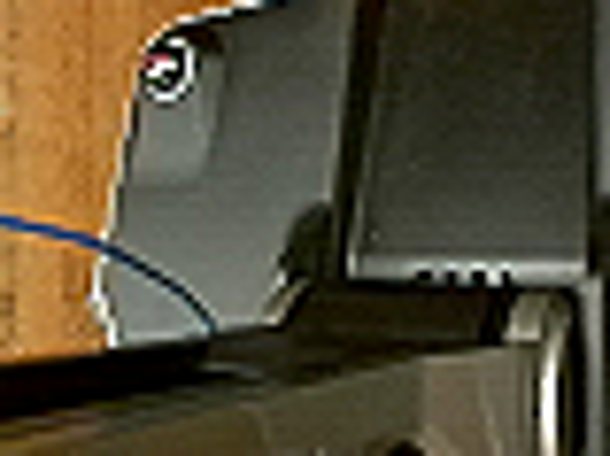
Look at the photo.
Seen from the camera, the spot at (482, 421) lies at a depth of 299 millimetres.
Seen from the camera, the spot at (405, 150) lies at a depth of 503 millimetres.
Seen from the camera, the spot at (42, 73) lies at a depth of 1122 millimetres.
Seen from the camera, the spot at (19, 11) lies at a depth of 1162 millimetres.
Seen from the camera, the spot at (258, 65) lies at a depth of 568 millimetres.
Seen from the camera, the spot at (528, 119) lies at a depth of 454 millimetres.
